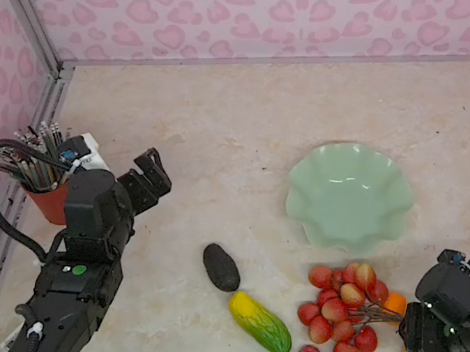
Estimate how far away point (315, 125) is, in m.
1.116
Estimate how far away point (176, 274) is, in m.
0.909
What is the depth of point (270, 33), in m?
1.218
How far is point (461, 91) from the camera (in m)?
1.186
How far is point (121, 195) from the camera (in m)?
0.641
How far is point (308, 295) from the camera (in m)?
0.875
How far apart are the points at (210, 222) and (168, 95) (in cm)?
35.0
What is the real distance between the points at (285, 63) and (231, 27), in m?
0.151
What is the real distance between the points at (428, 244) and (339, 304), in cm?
22.9
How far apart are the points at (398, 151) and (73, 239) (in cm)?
67.1
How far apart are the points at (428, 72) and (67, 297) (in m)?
0.925
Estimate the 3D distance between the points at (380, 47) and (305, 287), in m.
0.613
